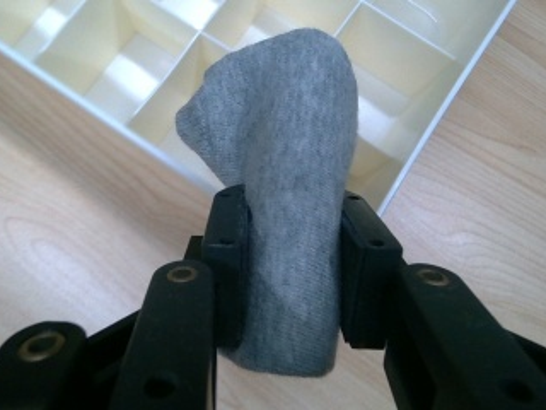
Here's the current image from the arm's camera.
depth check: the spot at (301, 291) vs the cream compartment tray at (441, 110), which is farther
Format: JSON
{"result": "cream compartment tray at (441, 110)"}
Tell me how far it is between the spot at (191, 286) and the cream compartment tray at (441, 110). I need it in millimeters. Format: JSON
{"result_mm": 135}
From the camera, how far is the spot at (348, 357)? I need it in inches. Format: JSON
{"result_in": 8.4}
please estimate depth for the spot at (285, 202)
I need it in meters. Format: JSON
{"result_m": 0.084}
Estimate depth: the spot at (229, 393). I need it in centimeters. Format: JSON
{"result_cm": 20.6}
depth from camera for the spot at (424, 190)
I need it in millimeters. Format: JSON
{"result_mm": 232}
